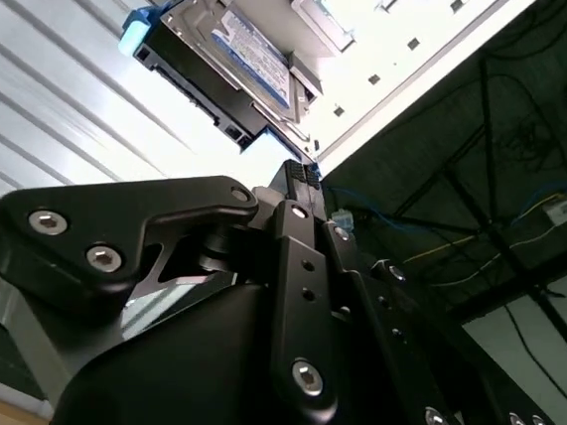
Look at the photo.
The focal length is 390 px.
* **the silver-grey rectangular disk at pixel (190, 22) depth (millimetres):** 191
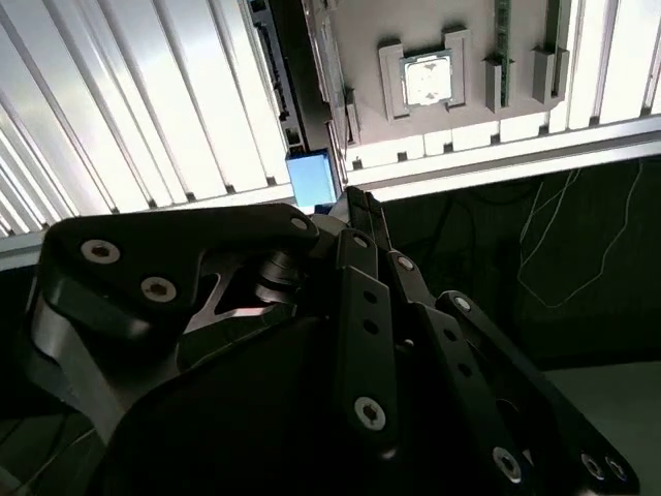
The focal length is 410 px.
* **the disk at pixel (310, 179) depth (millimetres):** 197
